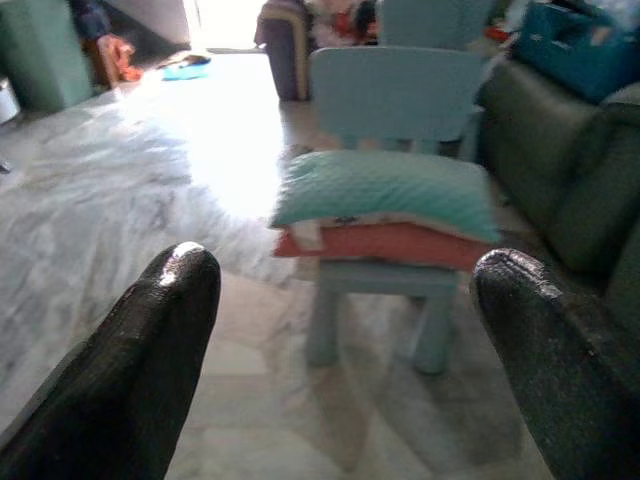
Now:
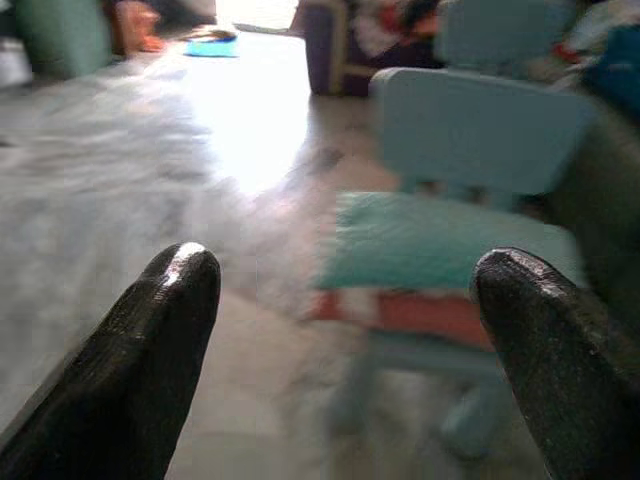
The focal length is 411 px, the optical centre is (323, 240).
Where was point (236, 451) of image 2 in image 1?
[229, 388]
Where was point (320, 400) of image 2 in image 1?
[299, 342]
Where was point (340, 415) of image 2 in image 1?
[315, 348]
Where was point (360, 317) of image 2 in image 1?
[311, 248]
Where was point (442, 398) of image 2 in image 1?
[407, 331]
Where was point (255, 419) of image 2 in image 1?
[244, 362]
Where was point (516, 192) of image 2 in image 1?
[436, 139]
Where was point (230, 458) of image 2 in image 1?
[224, 394]
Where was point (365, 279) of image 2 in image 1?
[311, 213]
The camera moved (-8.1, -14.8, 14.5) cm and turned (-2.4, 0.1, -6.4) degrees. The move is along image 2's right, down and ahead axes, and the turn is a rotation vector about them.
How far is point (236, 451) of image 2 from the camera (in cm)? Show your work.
Match in image 1: (229, 388)
Lens distortion: small
Corrected for the turn = (229, 388) rotated by (2.4, -0.1, 6.4) degrees = (215, 358)
Shift in y = 358 − 451 = -93 px
Pixels from centre = 358 − 240 = 118 px
Depth = (focal length × move down − pixels from centre × move ahead) / shift = (411 × (-14.8) − 118 × 14.5) / (-93) = (-6082.8 − 1711) / (-93) = -7793.8 / (-93) = 83.8 cm
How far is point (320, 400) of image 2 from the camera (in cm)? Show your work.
Match in image 1: (299, 342)
Lens distortion: small
Corrected for the turn = (299, 342) rotated by (2.4, -0.1, 6.4) degrees = (288, 321)
Shift in y = 321 − 400 = -79 px
Pixels from centre = 321 − 240 = 81 px
Depth = (focal length × move down − pixels from centre × move ahead) / shift = (411 × (-14.8) − 81 × 14.5) / (-79) = (-6082.8 − 1174.5) / (-79) = -7257.3 / (-79) = 91.9 cm
